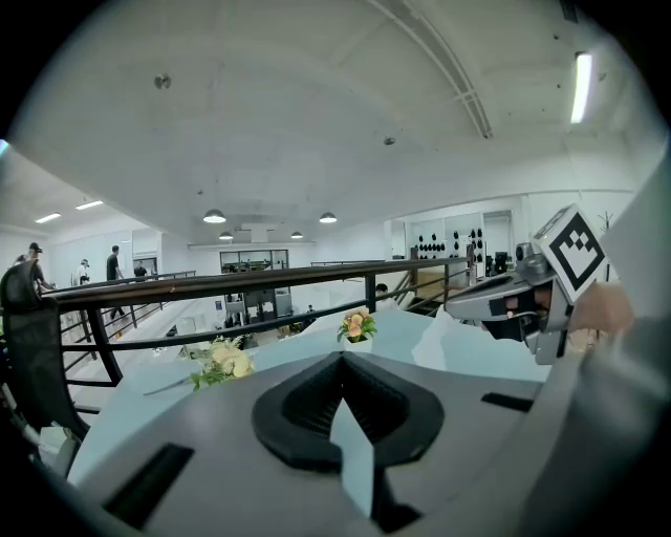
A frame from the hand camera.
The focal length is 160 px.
* **point (352, 269) z-depth:** 0.85 m
* **point (382, 266) z-depth:** 0.97 m
* **point (374, 212) z-depth:** 4.28 m
* **point (209, 226) z-depth:** 4.79 m
* **point (204, 258) z-depth:** 4.94 m
* **point (250, 158) z-depth:** 2.73 m
* **viewer distance to point (233, 162):** 2.67 m
